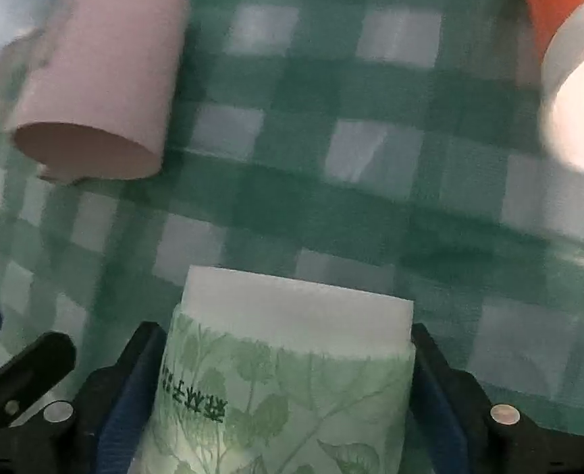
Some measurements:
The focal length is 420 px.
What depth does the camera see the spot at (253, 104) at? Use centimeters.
approximately 18.3 cm
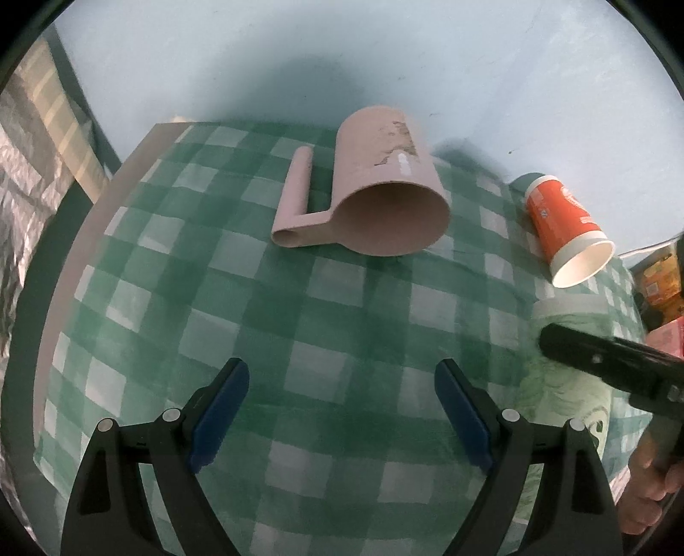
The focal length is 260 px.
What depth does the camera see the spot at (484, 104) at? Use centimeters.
approximately 17.7 cm
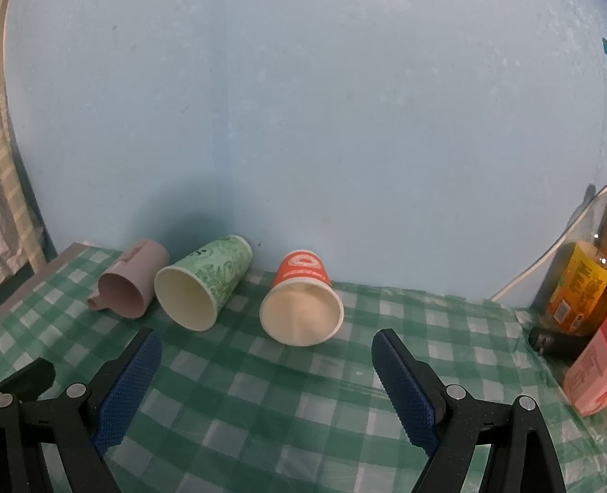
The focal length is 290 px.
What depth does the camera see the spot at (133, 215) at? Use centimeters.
approximately 41.0 cm
